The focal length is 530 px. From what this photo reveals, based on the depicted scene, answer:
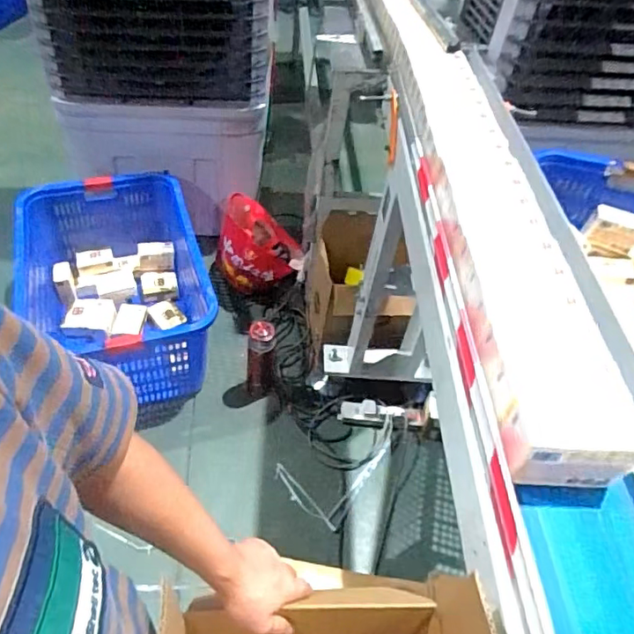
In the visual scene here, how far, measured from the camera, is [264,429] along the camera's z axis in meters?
1.55

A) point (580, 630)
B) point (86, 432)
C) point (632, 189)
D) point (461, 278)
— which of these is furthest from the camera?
point (632, 189)

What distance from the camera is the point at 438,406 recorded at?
1.54 meters

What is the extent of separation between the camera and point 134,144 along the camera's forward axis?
163.6 cm

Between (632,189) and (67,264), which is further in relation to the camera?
(67,264)

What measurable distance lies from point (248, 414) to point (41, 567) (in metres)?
1.32

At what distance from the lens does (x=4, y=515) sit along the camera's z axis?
248 millimetres

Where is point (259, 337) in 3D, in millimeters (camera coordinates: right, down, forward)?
(-160, 54, 1424)

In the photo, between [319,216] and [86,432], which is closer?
[86,432]

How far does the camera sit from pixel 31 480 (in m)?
0.27

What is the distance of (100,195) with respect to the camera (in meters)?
1.59

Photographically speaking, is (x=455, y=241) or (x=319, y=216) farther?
(x=319, y=216)

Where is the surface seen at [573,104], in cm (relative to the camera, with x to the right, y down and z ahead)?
(65.9, -55.5, 142.9)

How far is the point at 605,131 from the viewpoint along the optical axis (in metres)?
1.50

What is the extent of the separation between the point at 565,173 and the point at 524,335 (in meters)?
0.86

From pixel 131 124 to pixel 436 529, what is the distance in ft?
4.67

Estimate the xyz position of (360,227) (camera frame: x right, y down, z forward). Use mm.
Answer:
(117, -256, 1522)

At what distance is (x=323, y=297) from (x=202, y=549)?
3.984 ft

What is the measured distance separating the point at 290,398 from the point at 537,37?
1.15 metres

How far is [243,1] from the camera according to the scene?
135.3 cm

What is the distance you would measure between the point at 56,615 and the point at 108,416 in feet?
0.47

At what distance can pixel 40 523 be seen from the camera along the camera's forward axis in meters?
0.27

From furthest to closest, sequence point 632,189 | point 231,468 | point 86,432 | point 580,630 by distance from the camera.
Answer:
point 231,468 → point 632,189 → point 580,630 → point 86,432
